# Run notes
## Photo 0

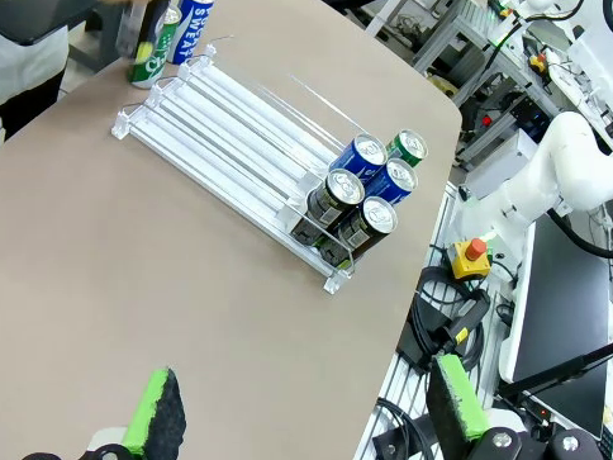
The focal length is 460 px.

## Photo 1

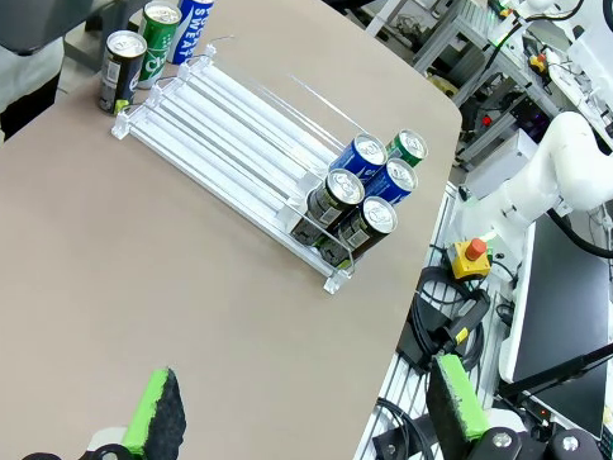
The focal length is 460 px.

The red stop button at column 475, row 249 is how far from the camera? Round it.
36 in
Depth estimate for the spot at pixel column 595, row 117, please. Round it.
82 in
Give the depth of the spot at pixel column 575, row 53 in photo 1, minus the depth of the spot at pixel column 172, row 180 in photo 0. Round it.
58 in
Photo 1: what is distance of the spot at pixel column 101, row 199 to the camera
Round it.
21 in
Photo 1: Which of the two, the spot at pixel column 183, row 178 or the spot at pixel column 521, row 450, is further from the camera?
the spot at pixel column 183, row 178
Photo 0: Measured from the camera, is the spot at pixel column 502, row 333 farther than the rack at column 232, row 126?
yes
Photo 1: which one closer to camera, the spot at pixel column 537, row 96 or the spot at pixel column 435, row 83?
the spot at pixel column 537, row 96
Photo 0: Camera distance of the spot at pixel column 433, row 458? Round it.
28 in
